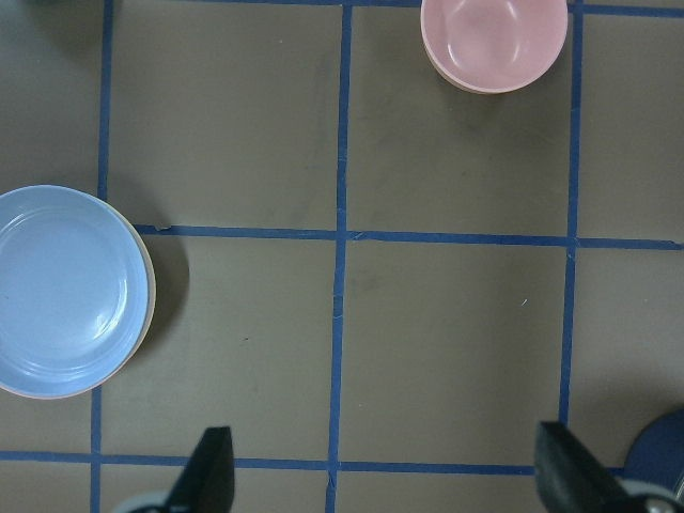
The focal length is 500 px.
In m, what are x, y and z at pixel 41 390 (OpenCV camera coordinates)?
(-0.301, 0.133, 0.491)

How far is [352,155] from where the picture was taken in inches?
20.15

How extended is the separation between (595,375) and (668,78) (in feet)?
1.042

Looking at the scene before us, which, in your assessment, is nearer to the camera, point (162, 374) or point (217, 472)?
point (217, 472)

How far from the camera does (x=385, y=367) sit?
0.515 m

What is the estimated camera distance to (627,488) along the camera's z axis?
0.503m

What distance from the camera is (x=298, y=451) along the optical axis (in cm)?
51.7

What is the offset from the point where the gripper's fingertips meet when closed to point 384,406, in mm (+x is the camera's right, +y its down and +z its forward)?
(30, 98, 356)

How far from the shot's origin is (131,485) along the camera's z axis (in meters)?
0.516

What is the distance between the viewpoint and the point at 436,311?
20.23 inches

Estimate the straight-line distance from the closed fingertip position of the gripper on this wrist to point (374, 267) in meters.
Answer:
0.357

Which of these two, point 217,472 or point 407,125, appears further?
point 407,125

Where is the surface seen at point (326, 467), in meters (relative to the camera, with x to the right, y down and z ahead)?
(-0.018, 0.220, 0.517)

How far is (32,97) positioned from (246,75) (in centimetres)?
22.1

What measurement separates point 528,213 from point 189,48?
1.267 ft

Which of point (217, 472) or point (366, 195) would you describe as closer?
point (217, 472)

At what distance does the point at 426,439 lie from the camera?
0.517 m

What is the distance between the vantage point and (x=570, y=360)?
1.687 feet

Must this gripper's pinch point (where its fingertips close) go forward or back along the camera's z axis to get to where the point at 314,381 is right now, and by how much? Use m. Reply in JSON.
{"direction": "forward", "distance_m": 0.355}

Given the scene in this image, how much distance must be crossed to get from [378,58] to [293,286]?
25.1 cm

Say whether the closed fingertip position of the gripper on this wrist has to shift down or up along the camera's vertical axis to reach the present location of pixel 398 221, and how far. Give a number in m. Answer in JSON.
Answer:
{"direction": "up", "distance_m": 0.094}

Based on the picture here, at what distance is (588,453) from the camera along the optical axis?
0.125m

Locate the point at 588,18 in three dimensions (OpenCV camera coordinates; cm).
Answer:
(25.2, -24.6, 51.1)

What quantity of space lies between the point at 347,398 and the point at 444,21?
0.396 meters

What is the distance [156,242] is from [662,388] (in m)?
0.546
